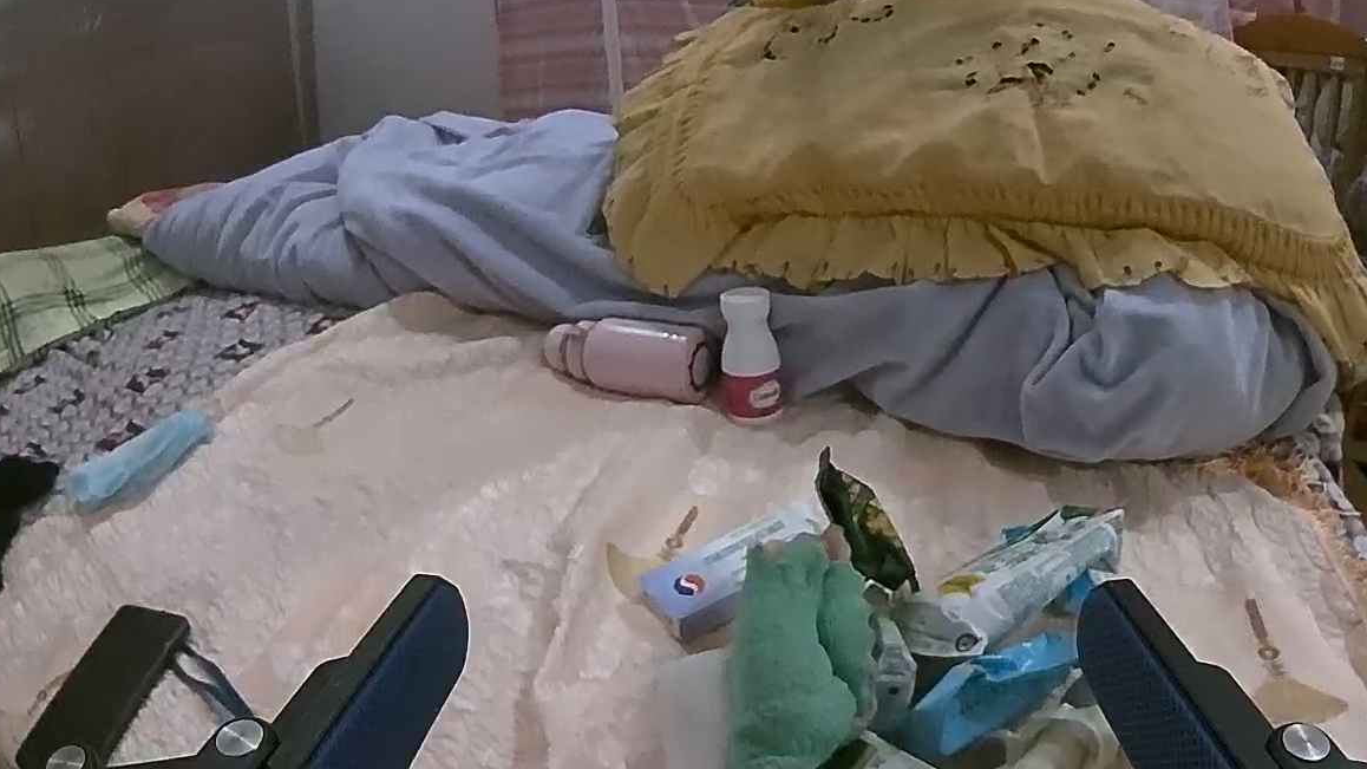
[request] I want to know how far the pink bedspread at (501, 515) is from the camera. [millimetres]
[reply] 475 mm.
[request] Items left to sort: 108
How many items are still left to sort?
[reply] There are 108 items left to sort.
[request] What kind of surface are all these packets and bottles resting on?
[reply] They are on a bed covered with a soft, pale peach blanket.
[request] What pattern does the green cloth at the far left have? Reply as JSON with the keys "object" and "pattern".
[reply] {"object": "green cloth", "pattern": "plaid"}
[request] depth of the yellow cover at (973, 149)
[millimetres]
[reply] 505 mm.
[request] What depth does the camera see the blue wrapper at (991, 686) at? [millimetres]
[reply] 289 mm.
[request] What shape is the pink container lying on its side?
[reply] Roughly cylindrical, narrower at one end
